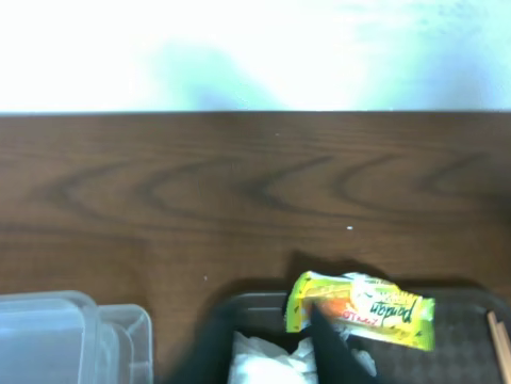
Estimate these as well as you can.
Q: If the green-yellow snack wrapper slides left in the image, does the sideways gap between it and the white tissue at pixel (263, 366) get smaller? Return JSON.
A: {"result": "yes"}
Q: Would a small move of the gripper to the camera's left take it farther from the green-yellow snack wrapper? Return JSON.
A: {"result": "yes"}
